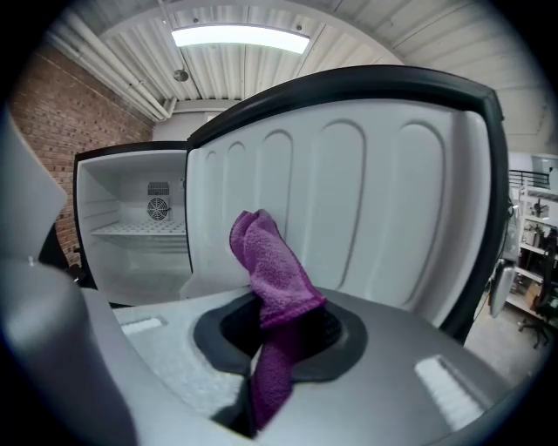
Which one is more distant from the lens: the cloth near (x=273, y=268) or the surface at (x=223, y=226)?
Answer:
the surface at (x=223, y=226)
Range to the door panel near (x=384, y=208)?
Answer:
7.8 cm
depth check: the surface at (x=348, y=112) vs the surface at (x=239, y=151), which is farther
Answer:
the surface at (x=239, y=151)
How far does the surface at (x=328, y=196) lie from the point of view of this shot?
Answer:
9.8 cm
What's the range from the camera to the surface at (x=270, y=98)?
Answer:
9.4 cm
